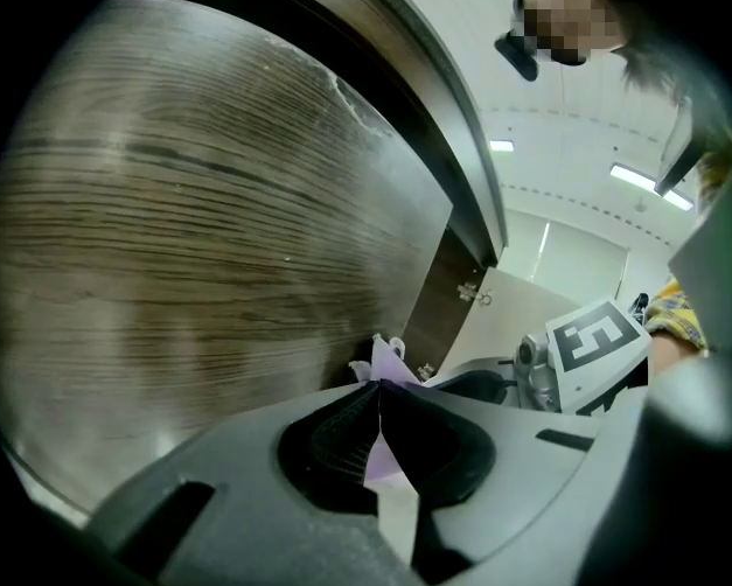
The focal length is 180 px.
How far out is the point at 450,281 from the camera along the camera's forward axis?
1.639 feet

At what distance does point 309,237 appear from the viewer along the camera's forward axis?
3.07 inches

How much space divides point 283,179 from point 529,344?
0.641ft

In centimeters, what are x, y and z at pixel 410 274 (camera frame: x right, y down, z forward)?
(3.8, -1.6, 14.9)

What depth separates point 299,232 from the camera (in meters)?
0.074

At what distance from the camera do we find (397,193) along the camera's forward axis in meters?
0.102

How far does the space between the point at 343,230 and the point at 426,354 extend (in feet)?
1.773

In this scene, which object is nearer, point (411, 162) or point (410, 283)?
point (411, 162)

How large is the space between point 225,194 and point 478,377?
221 mm

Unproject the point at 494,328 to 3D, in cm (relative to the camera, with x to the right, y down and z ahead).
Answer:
(34.2, 9.6, 40.3)

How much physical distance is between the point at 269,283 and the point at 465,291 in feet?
1.682

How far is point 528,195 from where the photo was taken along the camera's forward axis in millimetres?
2441

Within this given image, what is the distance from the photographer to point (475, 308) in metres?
0.442

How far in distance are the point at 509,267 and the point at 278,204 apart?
13.507 feet

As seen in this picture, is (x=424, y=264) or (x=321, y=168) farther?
(x=424, y=264)

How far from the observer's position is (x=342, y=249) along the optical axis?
93mm

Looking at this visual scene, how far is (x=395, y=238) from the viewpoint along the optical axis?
0.118 meters

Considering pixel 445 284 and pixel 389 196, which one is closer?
pixel 389 196

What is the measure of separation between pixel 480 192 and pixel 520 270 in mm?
3927

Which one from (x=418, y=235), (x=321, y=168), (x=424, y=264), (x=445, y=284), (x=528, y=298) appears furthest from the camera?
(x=445, y=284)

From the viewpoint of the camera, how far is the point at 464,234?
239 millimetres

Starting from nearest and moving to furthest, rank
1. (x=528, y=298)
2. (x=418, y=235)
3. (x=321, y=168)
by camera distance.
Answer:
(x=321, y=168), (x=418, y=235), (x=528, y=298)

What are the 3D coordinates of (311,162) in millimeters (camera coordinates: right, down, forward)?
(-24, -54, 63)
